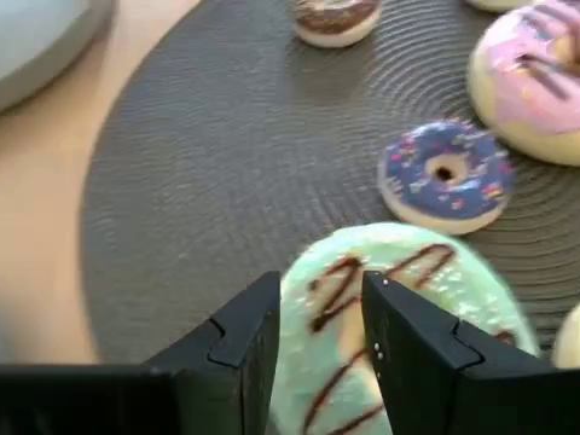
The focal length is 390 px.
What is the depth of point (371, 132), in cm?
17.9
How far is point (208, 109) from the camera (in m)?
0.198
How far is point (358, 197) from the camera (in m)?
0.165
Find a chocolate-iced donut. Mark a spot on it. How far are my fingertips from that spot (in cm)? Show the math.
Where the fingertips would meet: at (325, 290), depth ≈ 11.0 cm
Chocolate-iced donut: at (335, 22), depth ≈ 19.7 cm
Ahead = object depth − fingertip depth = 19.7 − 11.0 = 8.7 cm
Right of the fingertips ≈ 1.3 cm
Down from the fingertips ≈ -12.0 cm
Distance = √(ahead² + right² + down²) = √(8.7² + 1.3² + (-12.0)²) = 14.9 cm
